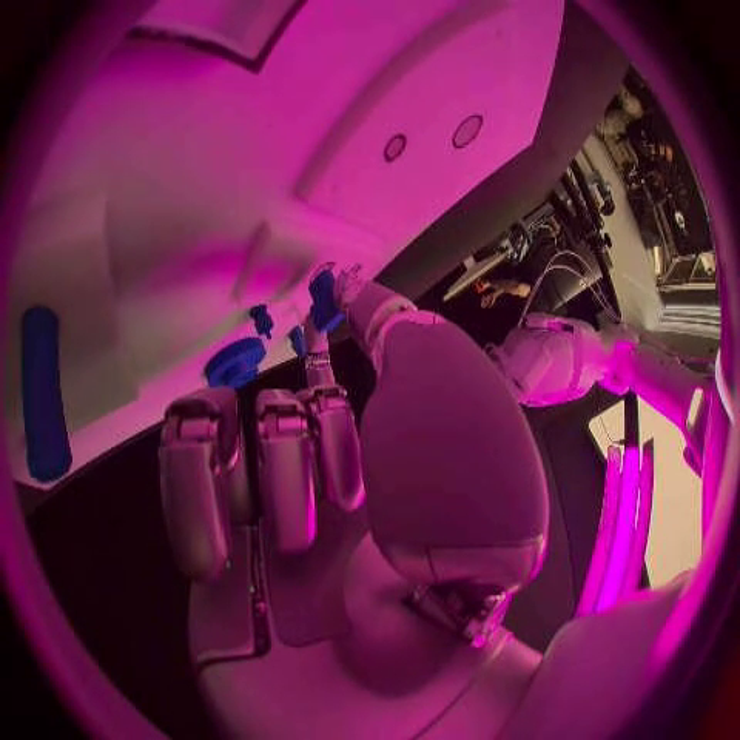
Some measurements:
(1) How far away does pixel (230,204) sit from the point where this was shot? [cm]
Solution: 6.0
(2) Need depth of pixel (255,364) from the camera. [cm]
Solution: 18.5
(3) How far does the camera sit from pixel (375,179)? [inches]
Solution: 3.6
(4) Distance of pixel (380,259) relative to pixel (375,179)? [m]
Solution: 0.105
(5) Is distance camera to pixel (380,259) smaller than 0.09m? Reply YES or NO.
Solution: NO
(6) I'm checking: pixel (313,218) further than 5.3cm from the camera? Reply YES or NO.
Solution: YES
